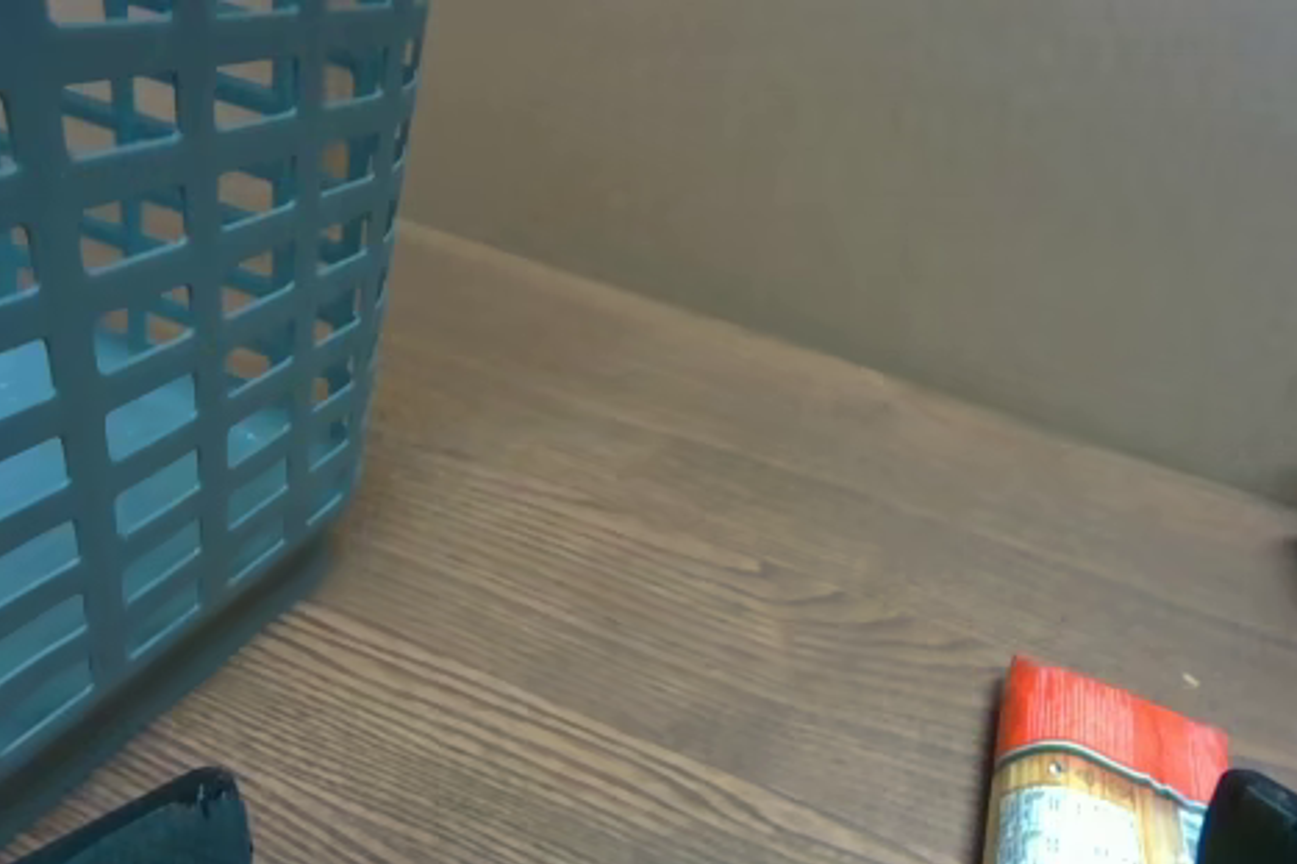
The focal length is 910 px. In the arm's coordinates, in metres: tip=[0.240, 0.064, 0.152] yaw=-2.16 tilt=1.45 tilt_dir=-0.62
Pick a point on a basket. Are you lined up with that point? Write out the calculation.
Basket: at (109, 168)
Where the gripper would land if it went straight down: below the image
Offset right in the image ~ -0.121 m
Offset up in the image ~ 0.118 m
Image right, in the arm's axes = (cos(yaw), sin(yaw)) = (cos(-2.16), sin(-2.16)) = (-0.556, -0.831)
Image up, in the arm's axes = (-sin(yaw), cos(yaw)) = (0.831, -0.556)
Move = offset right * image right + offset up * image up = -0.121 * (-0.556, -0.831) + 0.118 * (0.831, -0.556) = (0.165, 0.035) m
Goal = tip + move = (0.240, 0.064) + (0.165, 0.035) = (0.405, 0.099) m
Distance to move = sqrt(0.165**2 + 0.035**2) = 0.169 m
Lined up (within 0.02 m)? 0.169 >= 0.02, so no
